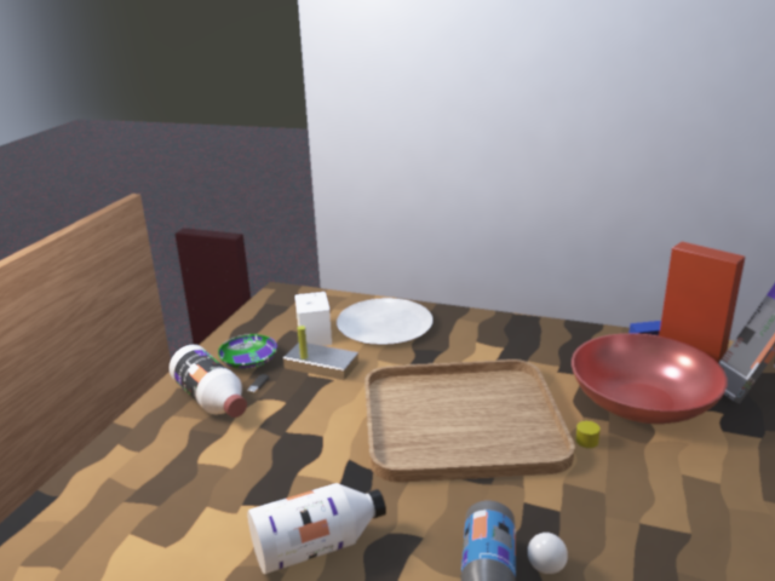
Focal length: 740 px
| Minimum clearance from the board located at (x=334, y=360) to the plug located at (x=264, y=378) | 1.4 in |
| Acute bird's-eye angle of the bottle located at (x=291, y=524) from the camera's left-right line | 24 deg |
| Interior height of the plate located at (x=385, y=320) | 0.4 in |
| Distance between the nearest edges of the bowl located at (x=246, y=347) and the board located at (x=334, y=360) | 0.7 in |
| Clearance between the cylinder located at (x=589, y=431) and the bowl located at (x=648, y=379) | 1.1 in |
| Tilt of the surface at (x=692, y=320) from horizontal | 90 deg |
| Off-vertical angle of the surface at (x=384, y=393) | 90 deg |
